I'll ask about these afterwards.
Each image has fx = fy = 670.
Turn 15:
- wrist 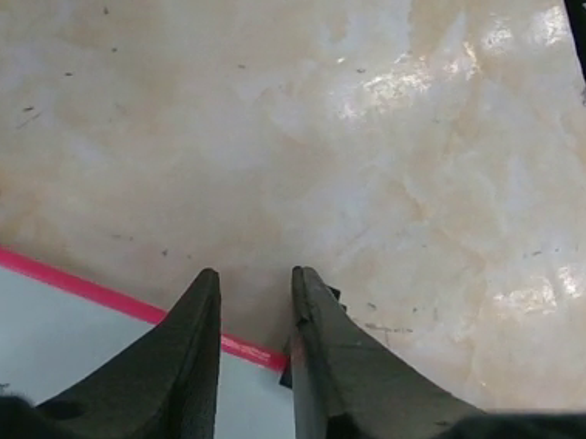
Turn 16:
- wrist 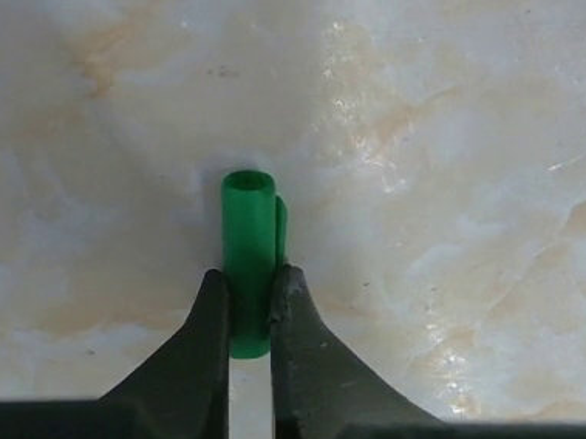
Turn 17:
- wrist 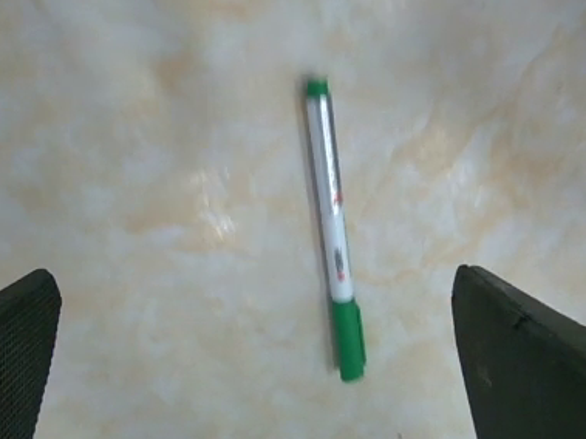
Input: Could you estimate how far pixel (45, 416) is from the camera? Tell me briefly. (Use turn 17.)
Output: Estimated at 29.1 cm.
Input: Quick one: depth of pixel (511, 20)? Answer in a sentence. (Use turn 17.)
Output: I'd estimate 30.5 cm.
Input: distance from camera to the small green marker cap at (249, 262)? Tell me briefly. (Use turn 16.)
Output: 13.8 cm, roughly.
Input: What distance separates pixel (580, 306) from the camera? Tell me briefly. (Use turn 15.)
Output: Estimated at 25.3 cm.
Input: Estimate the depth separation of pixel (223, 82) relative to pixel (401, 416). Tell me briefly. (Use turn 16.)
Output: Close to 5.5 cm.
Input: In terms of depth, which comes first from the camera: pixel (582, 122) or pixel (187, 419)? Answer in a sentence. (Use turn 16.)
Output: Pretty sure it's pixel (187, 419).
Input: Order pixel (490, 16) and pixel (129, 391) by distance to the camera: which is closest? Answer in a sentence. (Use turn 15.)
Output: Pretty sure it's pixel (129, 391).
